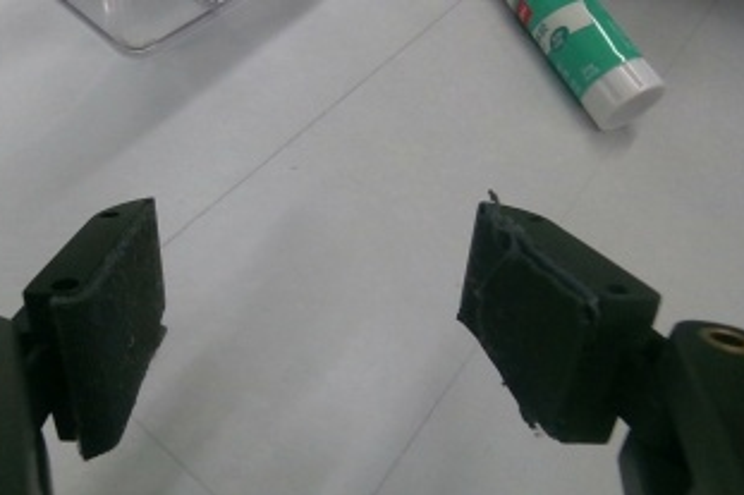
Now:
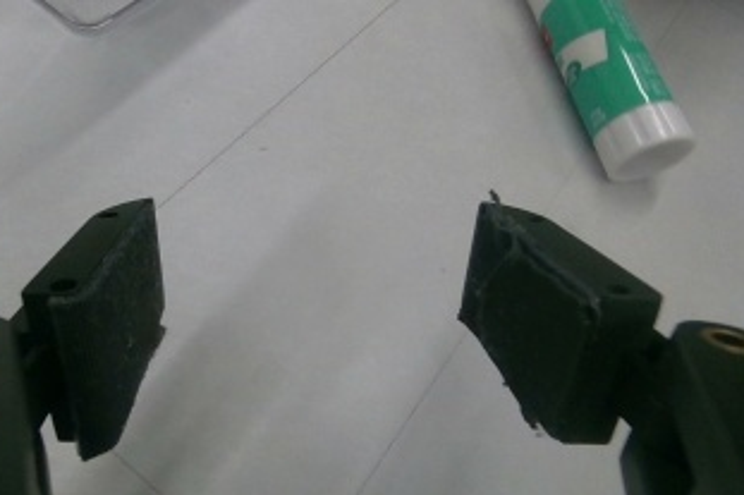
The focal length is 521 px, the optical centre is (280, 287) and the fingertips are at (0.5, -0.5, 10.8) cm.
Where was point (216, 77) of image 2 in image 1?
[252, 100]
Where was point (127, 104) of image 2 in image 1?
[170, 121]
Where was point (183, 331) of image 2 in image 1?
[215, 332]
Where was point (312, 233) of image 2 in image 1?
[335, 244]
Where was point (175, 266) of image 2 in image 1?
[212, 274]
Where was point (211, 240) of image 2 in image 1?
[245, 249]
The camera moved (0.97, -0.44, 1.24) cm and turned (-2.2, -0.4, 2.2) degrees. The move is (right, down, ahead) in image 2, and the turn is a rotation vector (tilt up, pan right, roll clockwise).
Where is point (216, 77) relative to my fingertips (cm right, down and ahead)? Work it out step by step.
Match in image 1: (252, 100)
Lens distortion: small
Corrected for the turn = (252, 100) rotated by (2.2, 0.4, -2.2) degrees = (248, 78)
Shift in x = 248 - 216 = 32 px
Pixels from centre = 248 - 280 = -32 px
Depth = (focal length × move right - pixels from centre × move ahead) / shift = (521 × 0.97 - (-32) × 1.24) / 32 = (505.37 - (-39.68)) / 32 = 545.05 / 32 = 17.0 cm
Right of the camera = (x - centre x) × depth / focal length = (216 - 280) × 17.0 / 521 = -2.1 cm
Down from the camera = (y - centre y) × depth / focal length = (77 - 287) × 17.0 / 521 = -6.9 cm
Offset = (right, down, depth) - fingertips = (-2.1, -6.9, 17.0) - (0.5, -0.5, 10.8) = (-2.6, -6.4, 6.2) cm
Is that point where the fingertips would close? no
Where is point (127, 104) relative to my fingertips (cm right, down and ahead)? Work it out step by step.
Match in image 1: (170, 121)
Lens distortion: small
Corrected for the turn = (170, 121) rotated by (2.2, 0.4, -2.2) degrees = (166, 103)
Shift in x = 166 - 127 = 39 px
Pixels from centre = 166 - 280 = -114 px
Depth = (focal length × move right - pixels from centre × move ahead) / shift = (521 × 0.97 - (-114) × 1.24) / 39 = (505.37 - (-141.36)) / 39 = 646.73 / 39 = 16.6 cm
Right of the camera = (x - centre x) × depth / focal length = (127 - 280) × 16.6 / 521 = -4.9 cm
Down from the camera = (y - centre y) × depth / focal length = (104 - 287) × 16.6 / 521 = -5.8 cm
Offset = (right, down, depth) - fingertips = (-4.9, -5.8, 16.6) - (0.5, -0.5, 10.8) = (-5.4, -5.3, 5.8) cm
Is that point where the fingertips would close? no
